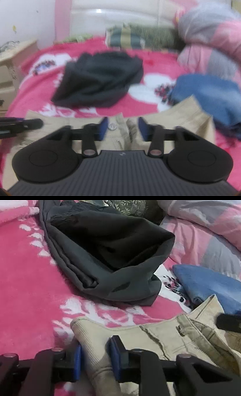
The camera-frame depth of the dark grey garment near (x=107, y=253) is 25.7 cm.
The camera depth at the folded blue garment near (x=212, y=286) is 49.7 cm.
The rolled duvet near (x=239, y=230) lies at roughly 62.8 cm from the camera.
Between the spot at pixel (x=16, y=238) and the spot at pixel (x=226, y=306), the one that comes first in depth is the spot at pixel (x=16, y=238).
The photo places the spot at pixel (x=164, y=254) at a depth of 21.2 cm.
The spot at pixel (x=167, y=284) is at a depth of 46.0 cm.
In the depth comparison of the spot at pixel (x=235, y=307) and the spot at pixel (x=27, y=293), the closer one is the spot at pixel (x=27, y=293).
